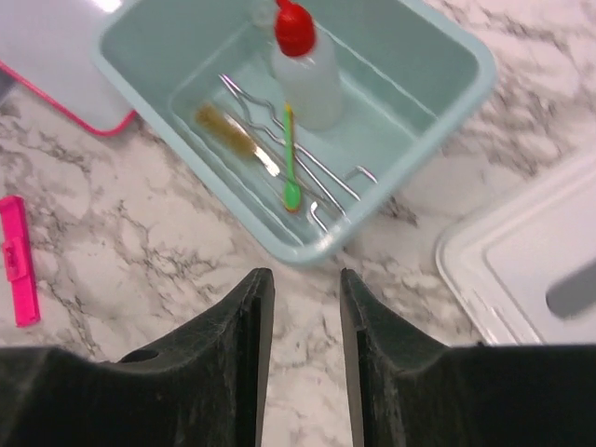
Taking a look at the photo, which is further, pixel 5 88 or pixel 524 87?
pixel 5 88

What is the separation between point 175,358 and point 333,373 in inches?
13.65

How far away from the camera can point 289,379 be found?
0.40m

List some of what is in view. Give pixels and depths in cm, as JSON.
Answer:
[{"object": "brush", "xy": [234, 140], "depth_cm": 45.8}, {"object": "bottle", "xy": [304, 70], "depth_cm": 35.3}, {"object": "pink marker", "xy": [17, 262], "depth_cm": 48.2}]

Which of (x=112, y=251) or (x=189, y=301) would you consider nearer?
(x=189, y=301)

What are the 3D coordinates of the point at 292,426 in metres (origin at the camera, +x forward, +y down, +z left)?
(0.385, 0.195, 0.005)

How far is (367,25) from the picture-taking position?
1.180 feet

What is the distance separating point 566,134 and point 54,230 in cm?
58.1

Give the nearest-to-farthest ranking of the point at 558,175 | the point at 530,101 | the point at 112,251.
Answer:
the point at 558,175, the point at 530,101, the point at 112,251

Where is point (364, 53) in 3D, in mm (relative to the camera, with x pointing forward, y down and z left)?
(401, -170, -67)

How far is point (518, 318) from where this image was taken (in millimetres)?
352

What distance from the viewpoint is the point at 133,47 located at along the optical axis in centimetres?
38.3

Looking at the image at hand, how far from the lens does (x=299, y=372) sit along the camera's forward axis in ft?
1.30

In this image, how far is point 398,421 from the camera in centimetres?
5.4

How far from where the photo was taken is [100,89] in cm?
46.5

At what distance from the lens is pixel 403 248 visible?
40.2cm

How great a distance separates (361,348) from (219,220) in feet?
1.27

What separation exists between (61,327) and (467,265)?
17.37 inches
